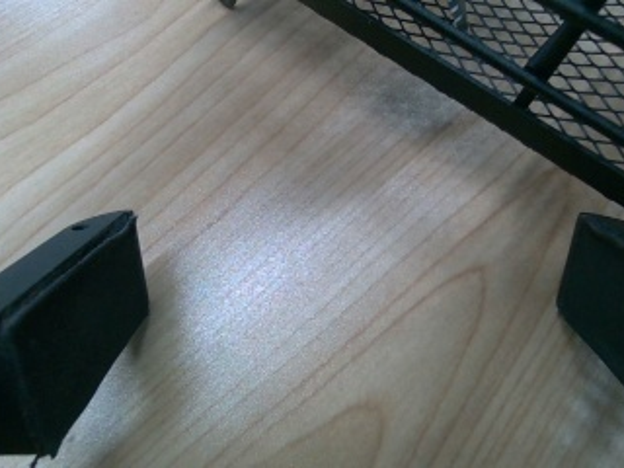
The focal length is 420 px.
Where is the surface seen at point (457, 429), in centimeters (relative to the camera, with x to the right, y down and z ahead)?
(3.7, 4.9, 10.5)

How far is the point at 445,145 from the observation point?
13.4 cm

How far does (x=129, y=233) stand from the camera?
0.285 feet

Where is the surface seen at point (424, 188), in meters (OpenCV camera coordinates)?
(0.034, -0.014, 0.128)

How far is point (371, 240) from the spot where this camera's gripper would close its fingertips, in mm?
12

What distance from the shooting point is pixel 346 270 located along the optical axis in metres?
0.120

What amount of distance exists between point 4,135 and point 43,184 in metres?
0.024

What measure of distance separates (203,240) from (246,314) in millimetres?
25

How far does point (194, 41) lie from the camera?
149 mm

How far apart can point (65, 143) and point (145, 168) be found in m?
0.028

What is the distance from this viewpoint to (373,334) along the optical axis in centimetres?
11.3

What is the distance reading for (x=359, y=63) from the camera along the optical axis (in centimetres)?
14.5

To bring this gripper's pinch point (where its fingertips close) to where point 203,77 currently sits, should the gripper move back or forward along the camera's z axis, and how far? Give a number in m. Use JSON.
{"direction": "forward", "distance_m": 0.033}

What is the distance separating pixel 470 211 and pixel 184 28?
11.7 centimetres

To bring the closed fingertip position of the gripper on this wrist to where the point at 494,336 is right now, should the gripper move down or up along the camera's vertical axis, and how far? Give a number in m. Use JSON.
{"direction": "down", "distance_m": 0.026}

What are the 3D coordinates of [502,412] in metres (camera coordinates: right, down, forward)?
(0.049, 0.046, 0.106)

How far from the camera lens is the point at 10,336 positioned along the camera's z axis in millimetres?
58

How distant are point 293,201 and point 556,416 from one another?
0.091 m

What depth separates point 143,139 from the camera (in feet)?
0.445

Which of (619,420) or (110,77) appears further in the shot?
(110,77)

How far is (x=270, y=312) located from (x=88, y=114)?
0.089 meters

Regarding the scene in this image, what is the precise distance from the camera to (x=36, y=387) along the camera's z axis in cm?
6.3

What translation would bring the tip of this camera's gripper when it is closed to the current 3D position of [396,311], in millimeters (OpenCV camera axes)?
(10, 19, 4)
